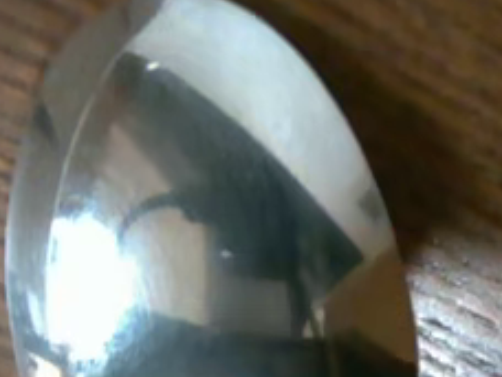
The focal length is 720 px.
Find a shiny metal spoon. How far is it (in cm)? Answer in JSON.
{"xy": [210, 316], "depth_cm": 7.1}
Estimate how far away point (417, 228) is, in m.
0.079
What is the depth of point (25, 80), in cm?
7.2
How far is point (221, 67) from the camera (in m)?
0.065
